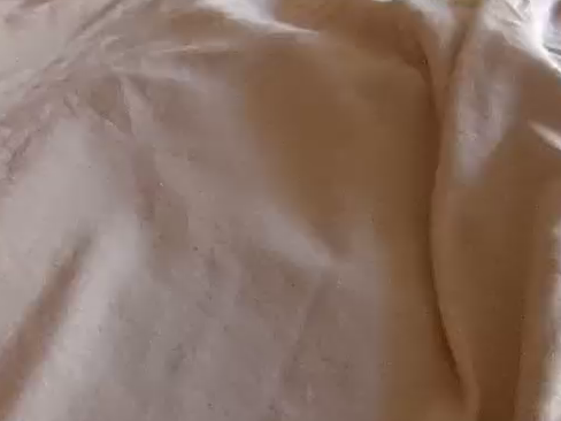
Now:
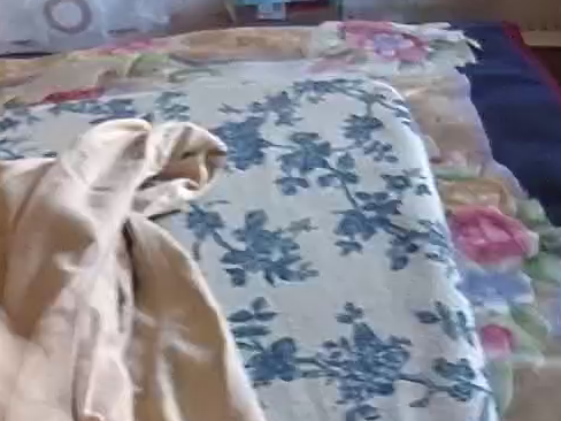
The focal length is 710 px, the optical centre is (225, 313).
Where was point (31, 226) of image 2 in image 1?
[485, 71]
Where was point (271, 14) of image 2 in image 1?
out of view
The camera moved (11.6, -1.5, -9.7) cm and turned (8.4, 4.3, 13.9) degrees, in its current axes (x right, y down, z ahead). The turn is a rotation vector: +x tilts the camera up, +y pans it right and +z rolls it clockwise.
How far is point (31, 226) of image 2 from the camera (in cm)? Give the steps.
Match in image 1: (485, 71)
Lens distortion: too large to triangulate
Depth by eye: about 27.1 cm
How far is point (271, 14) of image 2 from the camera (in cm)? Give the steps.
Match in image 1: out of view, so can't triangulate
Depth by eye: about 184.0 cm
